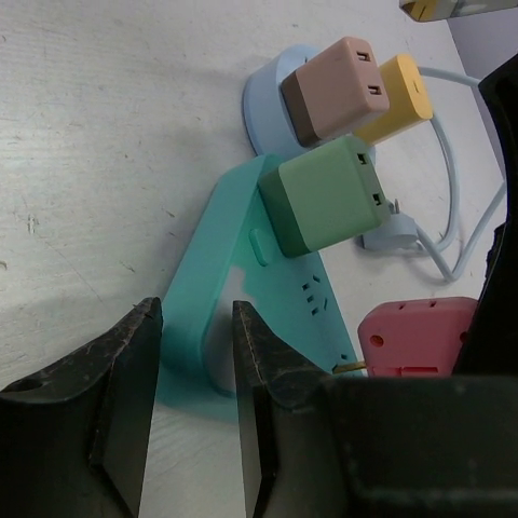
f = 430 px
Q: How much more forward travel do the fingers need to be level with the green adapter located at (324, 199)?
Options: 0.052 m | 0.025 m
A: 0.052 m
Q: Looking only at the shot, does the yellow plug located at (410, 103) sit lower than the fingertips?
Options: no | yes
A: no
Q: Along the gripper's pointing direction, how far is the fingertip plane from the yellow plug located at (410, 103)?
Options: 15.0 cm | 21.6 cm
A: 15.0 cm
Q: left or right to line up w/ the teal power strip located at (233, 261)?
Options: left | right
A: right
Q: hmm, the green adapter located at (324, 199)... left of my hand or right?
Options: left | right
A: right
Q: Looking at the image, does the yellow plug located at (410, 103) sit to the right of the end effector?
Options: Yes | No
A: Yes
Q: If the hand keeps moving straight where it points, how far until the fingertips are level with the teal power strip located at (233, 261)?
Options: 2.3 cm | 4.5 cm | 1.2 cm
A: 2.3 cm
